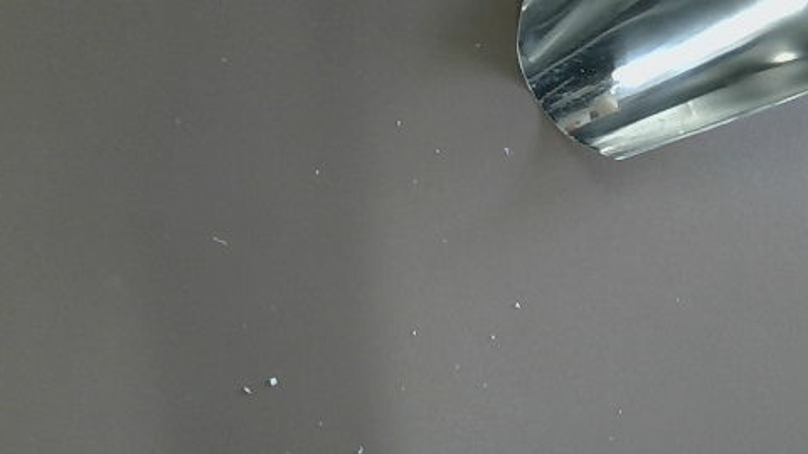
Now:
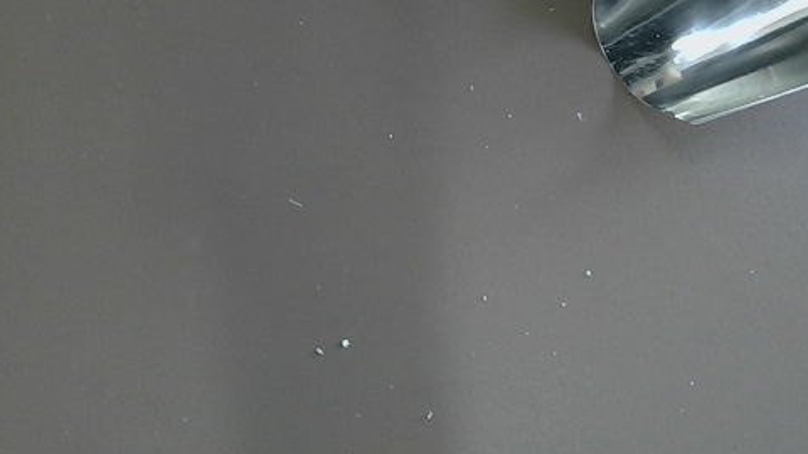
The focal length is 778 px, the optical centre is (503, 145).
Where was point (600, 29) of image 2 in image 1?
[527, 64]
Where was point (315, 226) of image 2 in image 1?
[241, 263]
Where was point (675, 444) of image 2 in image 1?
out of view
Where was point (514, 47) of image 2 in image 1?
[442, 82]
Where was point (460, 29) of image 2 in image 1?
[387, 64]
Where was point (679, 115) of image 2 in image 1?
[603, 150]
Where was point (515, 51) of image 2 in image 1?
[443, 86]
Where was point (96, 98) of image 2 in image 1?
[11, 136]
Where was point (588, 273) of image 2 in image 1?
[518, 305]
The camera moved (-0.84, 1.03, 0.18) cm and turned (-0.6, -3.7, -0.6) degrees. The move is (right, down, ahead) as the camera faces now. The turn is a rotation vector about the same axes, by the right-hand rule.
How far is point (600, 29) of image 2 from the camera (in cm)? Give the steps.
Same point in image 1: (527, 64)
Lens distortion: small
Without the rotation = (527, 64) rotated by (0.6, 3.7, 0.6) degrees = (578, 56)
Disparity in y = 56 - 29 = 27 px
Pixels from centre = 56 - 145 = -89 px
Depth = (focal length * move down - pixels from centre * move ahead) / disparity = (778 * 1.03 - (-89) * 0.18) / 27 = (801.34 - (-16.02)) / 27 = 817.36 / 27 = 30.3 cm
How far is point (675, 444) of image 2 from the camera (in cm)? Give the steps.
Same point in image 1: out of view, so can't triangulate
Depth ≈ 31.7 cm
